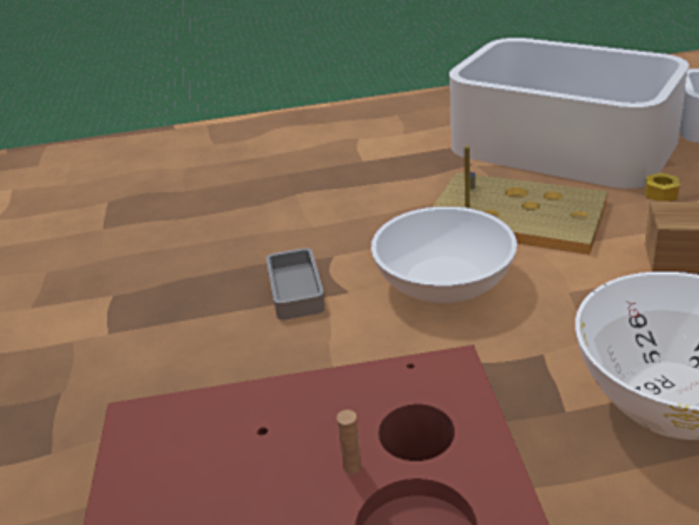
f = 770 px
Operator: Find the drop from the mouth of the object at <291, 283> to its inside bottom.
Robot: 0.013 metres
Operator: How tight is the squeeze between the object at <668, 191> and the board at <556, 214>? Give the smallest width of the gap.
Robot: 0.033 metres
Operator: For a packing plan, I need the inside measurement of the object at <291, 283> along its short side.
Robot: 0.030 metres
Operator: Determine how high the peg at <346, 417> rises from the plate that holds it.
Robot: 0.032 metres
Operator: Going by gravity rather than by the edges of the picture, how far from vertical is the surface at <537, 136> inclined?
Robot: 0 degrees
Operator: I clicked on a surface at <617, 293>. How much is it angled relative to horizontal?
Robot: 75 degrees
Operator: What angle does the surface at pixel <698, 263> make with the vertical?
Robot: 0 degrees
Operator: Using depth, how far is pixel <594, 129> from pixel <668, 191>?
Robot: 0.079 metres
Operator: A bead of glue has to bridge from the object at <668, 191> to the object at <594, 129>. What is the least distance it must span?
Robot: 0.005 metres
